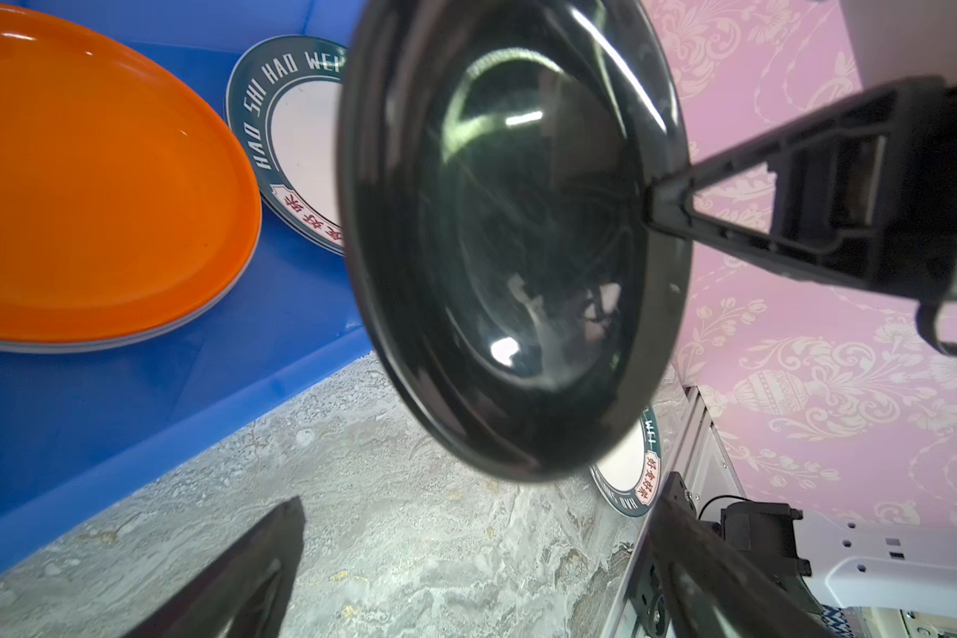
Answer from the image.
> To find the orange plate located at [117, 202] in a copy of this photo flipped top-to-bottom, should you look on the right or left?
Left
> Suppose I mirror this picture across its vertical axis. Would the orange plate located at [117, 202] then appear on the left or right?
Right
